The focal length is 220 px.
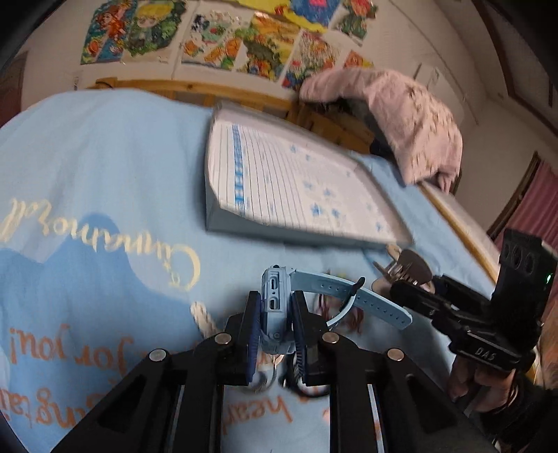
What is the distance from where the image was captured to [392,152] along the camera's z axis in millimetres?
549

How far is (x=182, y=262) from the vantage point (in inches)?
6.61

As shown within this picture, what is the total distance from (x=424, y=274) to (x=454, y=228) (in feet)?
1.635

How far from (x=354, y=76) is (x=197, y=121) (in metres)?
0.720

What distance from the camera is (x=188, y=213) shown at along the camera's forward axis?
0.196 metres

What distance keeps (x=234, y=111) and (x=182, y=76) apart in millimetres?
793

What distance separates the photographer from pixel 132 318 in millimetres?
113

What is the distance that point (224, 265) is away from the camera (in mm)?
189

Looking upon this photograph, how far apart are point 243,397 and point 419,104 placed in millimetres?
803

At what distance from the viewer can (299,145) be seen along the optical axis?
388 millimetres

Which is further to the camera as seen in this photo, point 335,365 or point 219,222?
point 219,222

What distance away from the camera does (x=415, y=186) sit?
0.511m

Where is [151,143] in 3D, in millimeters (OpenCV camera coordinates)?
(-141, -114, 195)

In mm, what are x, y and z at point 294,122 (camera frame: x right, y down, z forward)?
(106, -668, 1052)

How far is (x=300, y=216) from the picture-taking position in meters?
0.261

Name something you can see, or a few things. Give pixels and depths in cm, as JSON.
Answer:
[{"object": "pink garment", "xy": [401, 115], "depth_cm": 49.3}, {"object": "light blue smartwatch", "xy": [276, 296], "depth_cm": 11.3}, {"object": "shallow grey tray", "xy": [216, 216], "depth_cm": 18.0}, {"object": "bedspread", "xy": [105, 167], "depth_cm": 14.5}]

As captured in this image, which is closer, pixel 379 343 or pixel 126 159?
pixel 126 159

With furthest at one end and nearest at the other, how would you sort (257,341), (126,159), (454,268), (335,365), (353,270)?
(454,268)
(353,270)
(126,159)
(257,341)
(335,365)
